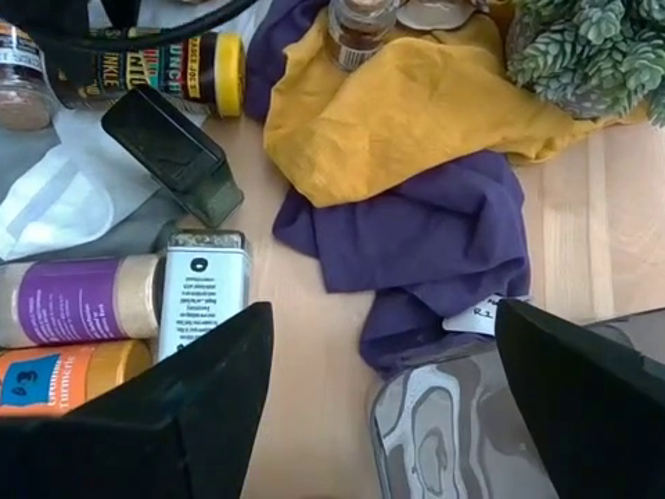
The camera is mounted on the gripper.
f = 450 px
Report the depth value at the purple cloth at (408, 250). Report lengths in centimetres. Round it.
27 cm or so.
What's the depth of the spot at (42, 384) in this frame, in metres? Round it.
Approximately 0.23 m.
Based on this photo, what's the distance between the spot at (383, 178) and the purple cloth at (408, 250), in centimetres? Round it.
About 5 cm.
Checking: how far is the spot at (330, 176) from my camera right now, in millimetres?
Somewhere near 259 mm.
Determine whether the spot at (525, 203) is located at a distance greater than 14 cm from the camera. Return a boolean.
true
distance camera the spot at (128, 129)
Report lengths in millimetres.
The spot at (128, 129) sits about 213 mm away.
